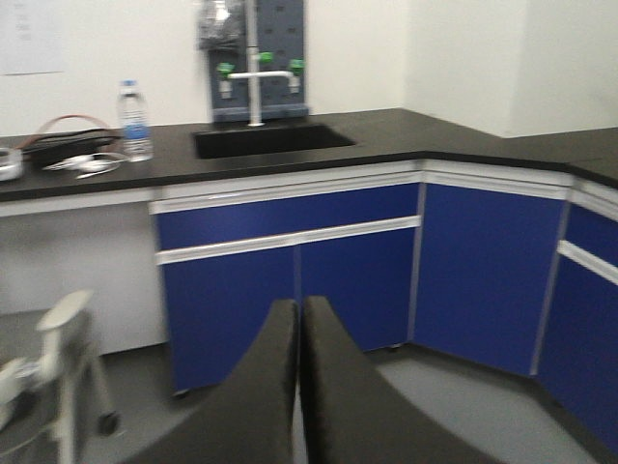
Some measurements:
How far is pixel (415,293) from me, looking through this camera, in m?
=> 1.58 m
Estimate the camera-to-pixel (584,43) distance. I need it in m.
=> 1.43 m
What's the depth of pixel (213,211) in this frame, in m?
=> 1.31 m
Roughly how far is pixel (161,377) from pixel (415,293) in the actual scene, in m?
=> 0.91 m
